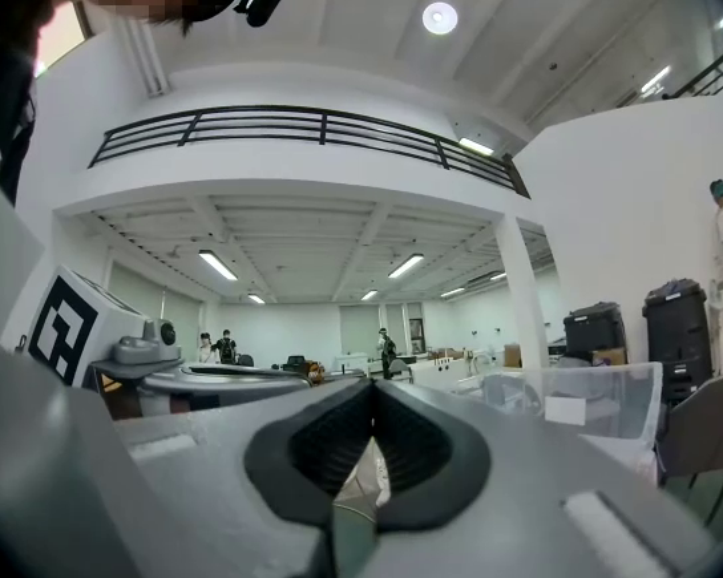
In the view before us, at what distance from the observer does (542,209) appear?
2193 millimetres

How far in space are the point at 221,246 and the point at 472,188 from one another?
11.768 ft

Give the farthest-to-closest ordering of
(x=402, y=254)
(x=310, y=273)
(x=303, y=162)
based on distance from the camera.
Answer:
(x=310, y=273)
(x=402, y=254)
(x=303, y=162)

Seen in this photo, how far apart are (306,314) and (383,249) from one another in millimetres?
3601

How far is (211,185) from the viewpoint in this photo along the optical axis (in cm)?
135.5

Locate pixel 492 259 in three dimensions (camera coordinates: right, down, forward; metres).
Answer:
(3.198, -0.699, 4.315)

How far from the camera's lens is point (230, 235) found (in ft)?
7.987

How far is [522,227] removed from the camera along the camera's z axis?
2.320 metres

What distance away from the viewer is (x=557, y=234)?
2025 millimetres

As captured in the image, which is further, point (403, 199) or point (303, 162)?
point (403, 199)

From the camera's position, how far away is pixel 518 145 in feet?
11.160

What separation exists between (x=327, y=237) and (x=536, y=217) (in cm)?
313.8

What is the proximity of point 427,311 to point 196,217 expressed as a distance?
6298mm

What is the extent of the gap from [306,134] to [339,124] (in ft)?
1.456

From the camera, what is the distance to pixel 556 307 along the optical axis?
12.377 ft

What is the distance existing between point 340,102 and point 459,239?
9.612ft

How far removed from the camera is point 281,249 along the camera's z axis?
3.080 meters

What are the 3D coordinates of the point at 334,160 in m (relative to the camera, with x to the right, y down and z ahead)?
(-0.254, -1.148, 1.593)

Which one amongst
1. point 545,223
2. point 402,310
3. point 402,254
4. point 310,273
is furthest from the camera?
point 402,310

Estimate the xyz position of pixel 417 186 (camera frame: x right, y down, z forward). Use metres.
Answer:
(0.536, -0.983, 1.744)

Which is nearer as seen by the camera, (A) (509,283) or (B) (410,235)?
(A) (509,283)

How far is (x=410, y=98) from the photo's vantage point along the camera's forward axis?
2720 mm

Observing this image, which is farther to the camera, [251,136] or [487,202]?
[487,202]
